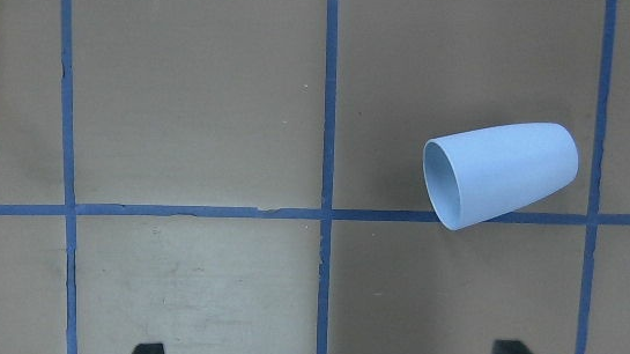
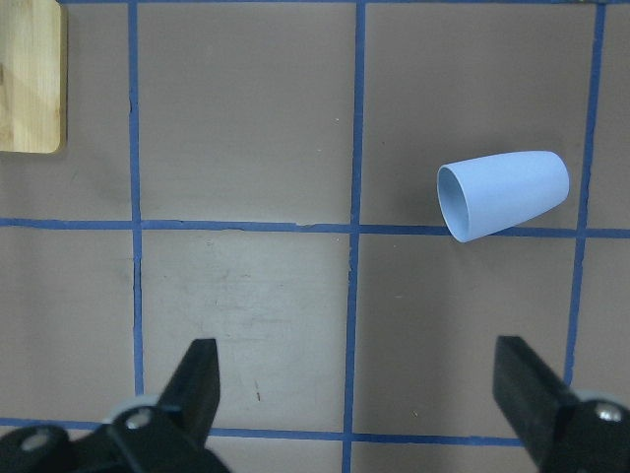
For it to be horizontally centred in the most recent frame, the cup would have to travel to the left.
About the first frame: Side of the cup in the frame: right.
